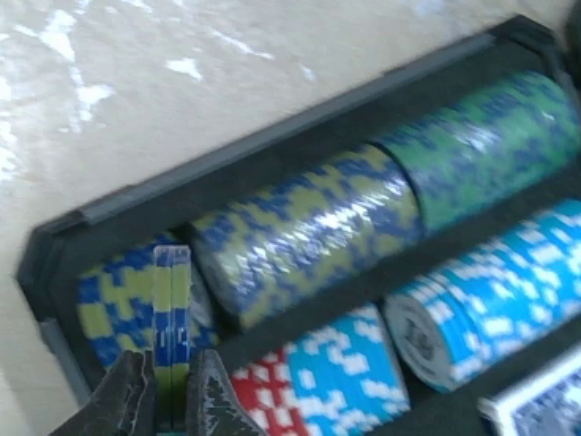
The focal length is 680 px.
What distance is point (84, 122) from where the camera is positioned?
249mm

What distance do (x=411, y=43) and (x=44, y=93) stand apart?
0.506 ft

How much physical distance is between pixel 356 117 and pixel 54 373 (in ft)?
0.472

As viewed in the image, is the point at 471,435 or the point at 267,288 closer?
the point at 267,288

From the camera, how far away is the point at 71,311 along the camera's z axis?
0.653ft

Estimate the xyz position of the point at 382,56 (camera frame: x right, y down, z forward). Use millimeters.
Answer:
(37, -67, 295)

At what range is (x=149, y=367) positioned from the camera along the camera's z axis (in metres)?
0.124

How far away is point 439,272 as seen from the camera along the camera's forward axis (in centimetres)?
24.3

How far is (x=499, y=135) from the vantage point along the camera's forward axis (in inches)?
9.28

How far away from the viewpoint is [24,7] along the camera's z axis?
241 mm

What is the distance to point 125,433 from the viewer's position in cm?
9.2

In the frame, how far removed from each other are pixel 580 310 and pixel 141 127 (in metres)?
0.173

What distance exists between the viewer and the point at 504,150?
0.236 m

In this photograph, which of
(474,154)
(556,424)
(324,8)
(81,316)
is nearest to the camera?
(81,316)

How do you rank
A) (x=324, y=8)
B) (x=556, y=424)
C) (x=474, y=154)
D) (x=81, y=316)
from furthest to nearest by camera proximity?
(x=324, y=8), (x=556, y=424), (x=474, y=154), (x=81, y=316)

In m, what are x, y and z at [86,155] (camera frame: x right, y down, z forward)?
(-0.077, -0.023, 0.249)

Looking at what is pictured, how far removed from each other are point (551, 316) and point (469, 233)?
0.129ft

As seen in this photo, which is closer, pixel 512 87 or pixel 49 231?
pixel 49 231

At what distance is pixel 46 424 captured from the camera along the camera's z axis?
24.4 cm

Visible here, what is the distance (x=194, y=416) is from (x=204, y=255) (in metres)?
0.105

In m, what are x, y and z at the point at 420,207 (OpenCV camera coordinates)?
(0.041, -0.003, 0.224)

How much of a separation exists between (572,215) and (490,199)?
37 mm

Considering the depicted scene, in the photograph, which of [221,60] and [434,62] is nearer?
[434,62]
